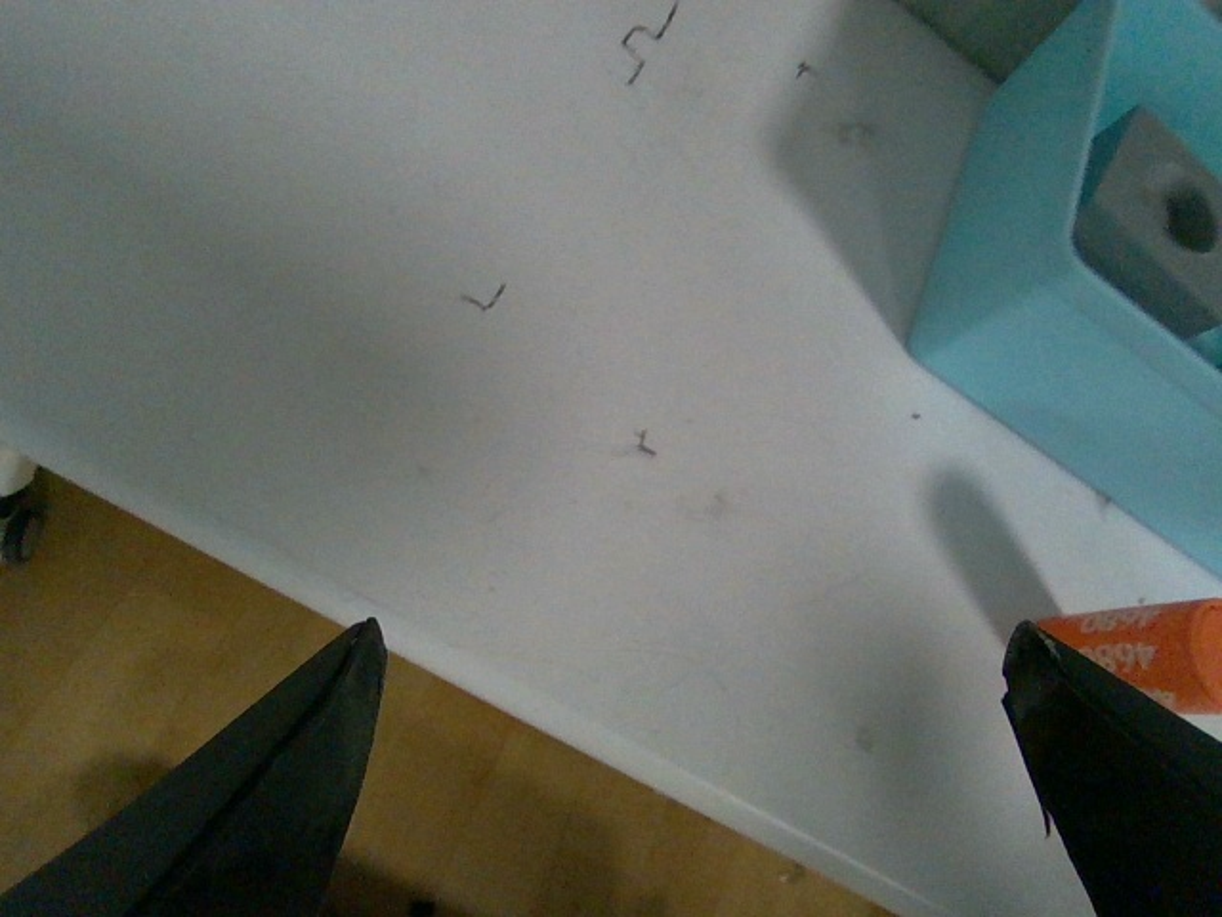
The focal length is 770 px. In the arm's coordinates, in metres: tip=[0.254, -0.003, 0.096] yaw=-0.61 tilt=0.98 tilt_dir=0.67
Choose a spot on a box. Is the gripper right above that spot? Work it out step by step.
Box: pixel (1032, 325)
Spot straight below the gripper: (410, 724)
Error right in the picture ≈ 0.236 m
Error up in the picture ≈ 0.172 m
Picture right, in the arm's axes = (cos(yaw), sin(yaw)) = (cos(-0.61), sin(-0.61)) = (0.820, -0.573)
Picture up, in the arm's axes = (-sin(yaw), cos(yaw)) = (0.573, 0.820)
Move = error right × picture right + error up × picture up = 0.236 × (0.820, -0.573) + 0.172 × (0.573, 0.820) = (0.292, 0.006) m
New position = tip + move = (0.254, -0.003) + (0.292, 0.006) = (0.546, 0.003) m
Length of the move = √(0.292² + 0.006²) = 0.292 m
Lined up (within 0.02 m)? 0.292 ≥ 0.02, so no
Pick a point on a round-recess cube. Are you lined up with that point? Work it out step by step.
Round-recess cube: pixel (1156, 213)
Spot straight below the gripper: (410, 724)
Error right in the picture ≈ 0.318 m
Error up in the picture ≈ 0.249 m
Picture right, in the arm's axes = (cos(yaw), sin(yaw)) = (cos(-0.61), sin(-0.61)) = (0.820, -0.573)
Picture up, in the arm's axes = (-sin(yaw), cos(yaw)) = (0.573, 0.820)
Move = error right × picture right + error up × picture up = 0.318 × (0.820, -0.573) + 0.249 × (0.573, 0.820) = (0.403, 0.022) m
New position = tip + move = (0.254, -0.003) + (0.403, 0.022) = (0.657, 0.019) m
Length of the move = √(0.403² + 0.022²) = 0.404 m
Lined up (within 0.02 m)? 0.404 ≥ 0.02, so no
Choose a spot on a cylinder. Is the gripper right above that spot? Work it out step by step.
Cylinder: pixel (1137, 652)
Spot straight below the gripper: (410, 724)
Error right in the picture ≈ 0.283 m
Error up in the picture ≈ 0.035 m
Picture right, in the arm's axes = (cos(yaw), sin(yaw)) = (cos(-0.61), sin(-0.61)) = (0.820, -0.573)
Picture up, in the arm's axes = (-sin(yaw), cos(yaw)) = (0.573, 0.820)
Move = error right × picture right + error up × picture up = 0.283 × (0.820, -0.573) + 0.035 × (0.573, 0.820) = (0.252, -0.133) m
New position = tip + move = (0.254, -0.003) + (0.252, -0.133) = (0.506, -0.136) m
Length of the move = √(0.252² + (-0.133)²) = 0.285 m
Lined up (within 0.02 m)? 0.285 ≥ 0.02, so no
